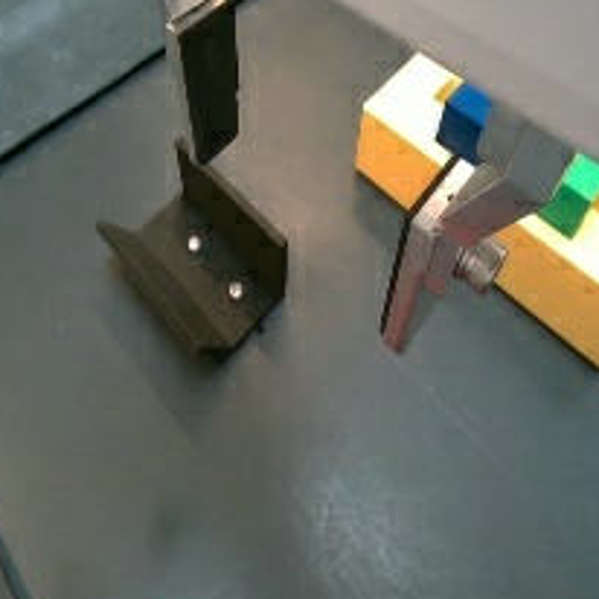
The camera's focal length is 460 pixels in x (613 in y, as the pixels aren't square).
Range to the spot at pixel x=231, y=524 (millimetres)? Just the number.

283

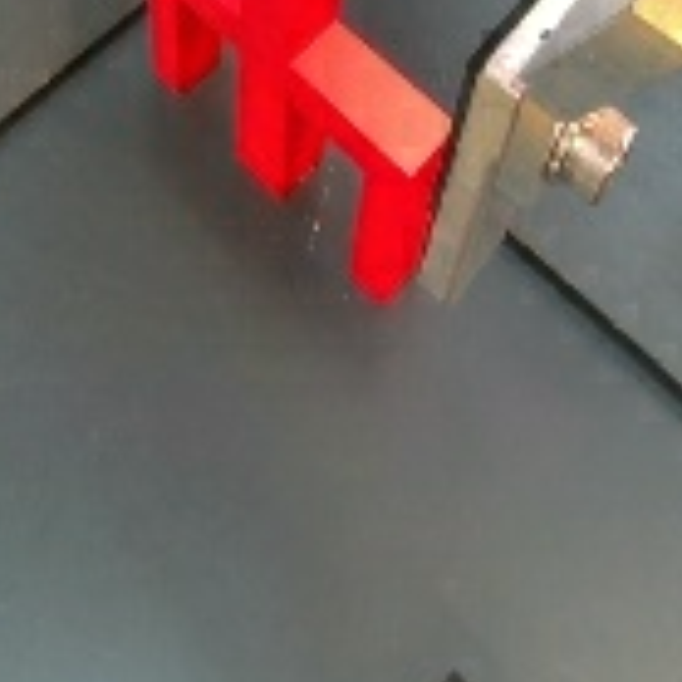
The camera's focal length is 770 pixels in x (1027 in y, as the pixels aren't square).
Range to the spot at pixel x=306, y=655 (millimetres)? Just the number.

286

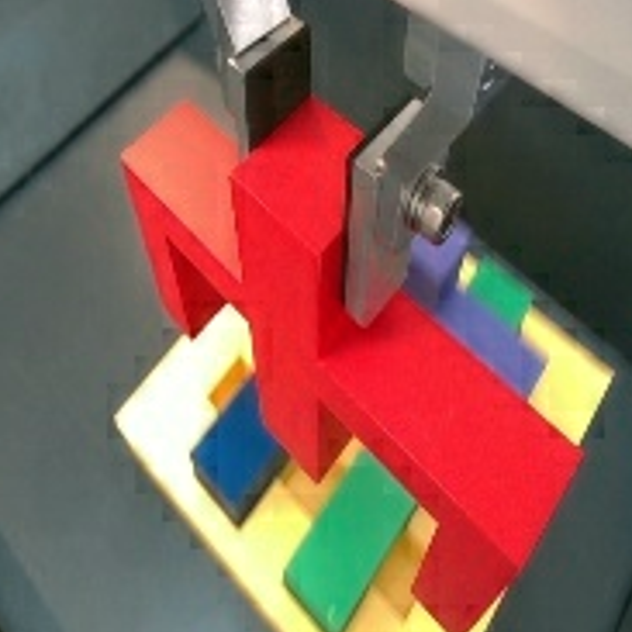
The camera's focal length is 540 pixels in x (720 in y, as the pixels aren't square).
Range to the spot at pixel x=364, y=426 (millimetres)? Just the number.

150

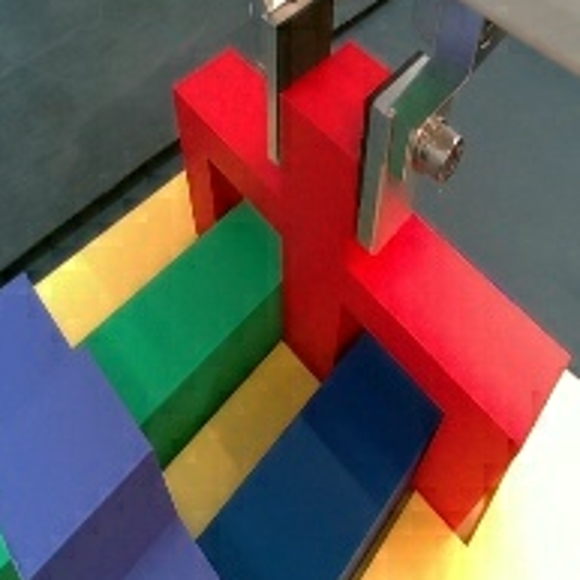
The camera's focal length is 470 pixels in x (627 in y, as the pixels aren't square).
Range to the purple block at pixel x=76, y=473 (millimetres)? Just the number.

106

